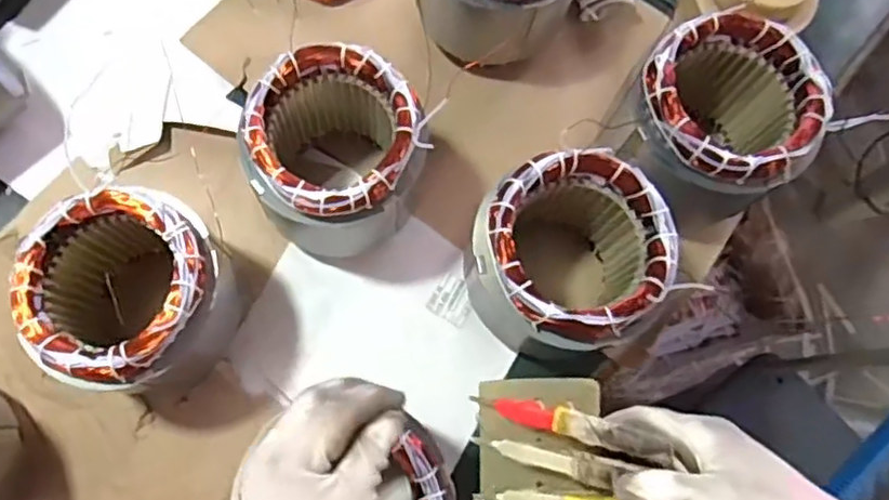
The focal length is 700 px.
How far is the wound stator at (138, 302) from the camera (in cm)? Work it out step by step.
Edge pixels: (8, 292), (240, 293)
Real size ≈ 19.6 cm
Size in the image = √((240 - 8)² + (293 - 292)²) = 232 px
Distance from the camera = focal length · real size / size in the image = 700 · 19.6 / 232 = 59.1 cm
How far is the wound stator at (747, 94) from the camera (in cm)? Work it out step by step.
Edge pixels: (638, 105), (833, 105)
Real size ≈ 17.6 cm
Size in the image = 833 - 638 = 195 px
Distance from the camera = focal length · real size / size in the image = 700 · 17.6 / 195 = 63.2 cm
